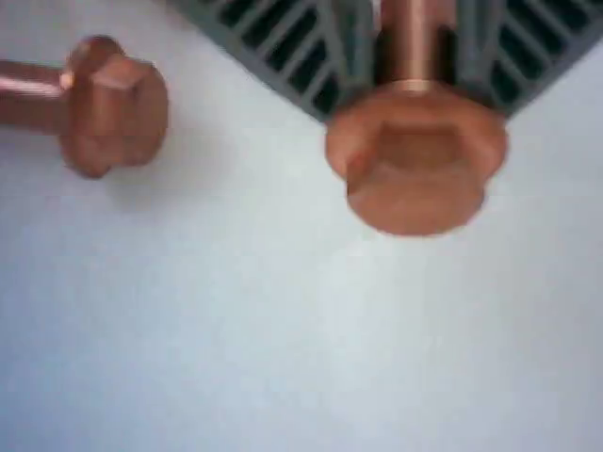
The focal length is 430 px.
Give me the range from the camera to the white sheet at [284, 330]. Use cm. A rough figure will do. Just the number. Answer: 15
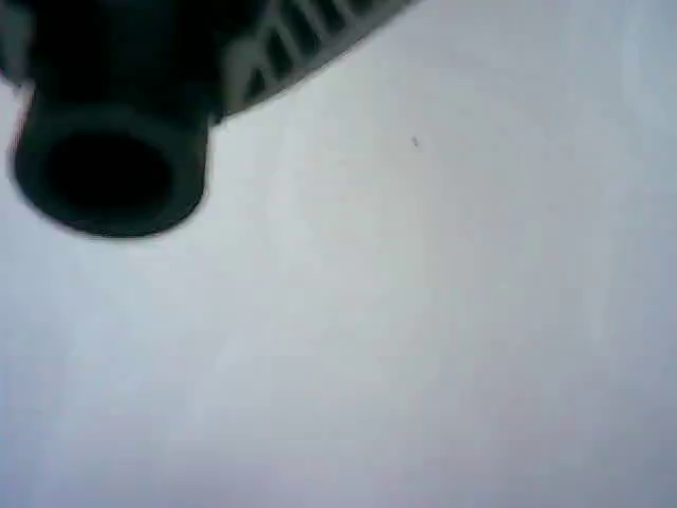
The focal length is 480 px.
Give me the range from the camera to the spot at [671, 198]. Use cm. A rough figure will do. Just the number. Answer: 20
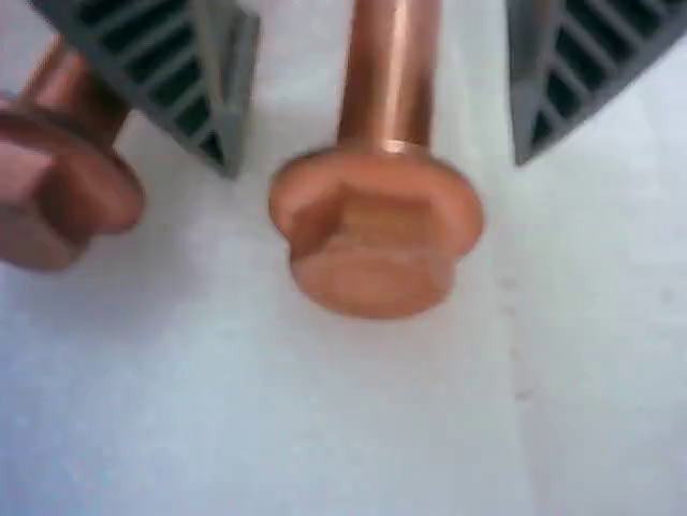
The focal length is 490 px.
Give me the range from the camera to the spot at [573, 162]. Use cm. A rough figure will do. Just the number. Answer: 13
